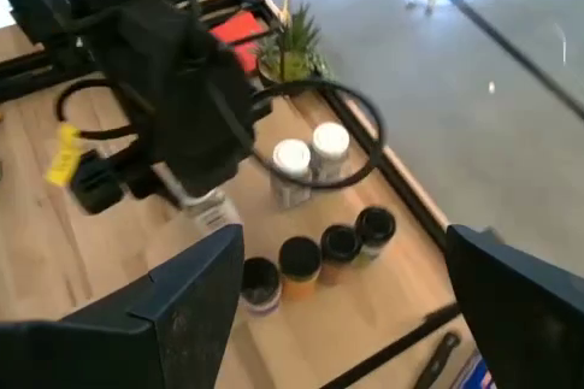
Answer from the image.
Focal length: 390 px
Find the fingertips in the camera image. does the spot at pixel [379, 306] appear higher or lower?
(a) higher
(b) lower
b
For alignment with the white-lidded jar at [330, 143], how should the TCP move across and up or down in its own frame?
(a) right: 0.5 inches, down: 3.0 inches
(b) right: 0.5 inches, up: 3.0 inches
a
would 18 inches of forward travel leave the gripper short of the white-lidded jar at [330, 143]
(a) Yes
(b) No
b
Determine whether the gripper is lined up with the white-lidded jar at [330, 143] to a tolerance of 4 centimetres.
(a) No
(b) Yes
a
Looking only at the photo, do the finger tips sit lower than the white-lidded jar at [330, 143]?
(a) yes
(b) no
a
